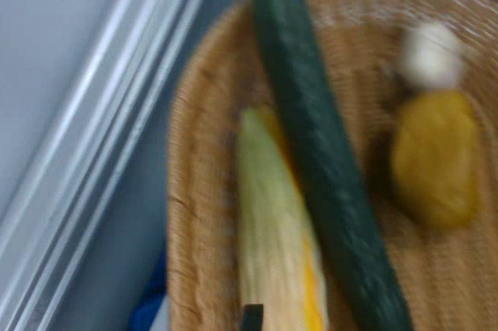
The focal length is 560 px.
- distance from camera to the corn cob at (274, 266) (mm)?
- 349 mm.
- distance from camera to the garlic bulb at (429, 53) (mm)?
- 375 mm.
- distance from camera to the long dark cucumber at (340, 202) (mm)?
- 340 mm.
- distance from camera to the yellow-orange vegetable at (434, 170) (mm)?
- 355 mm.
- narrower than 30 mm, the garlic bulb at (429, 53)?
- No.
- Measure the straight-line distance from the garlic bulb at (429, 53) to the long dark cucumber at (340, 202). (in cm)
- 12.4 cm.
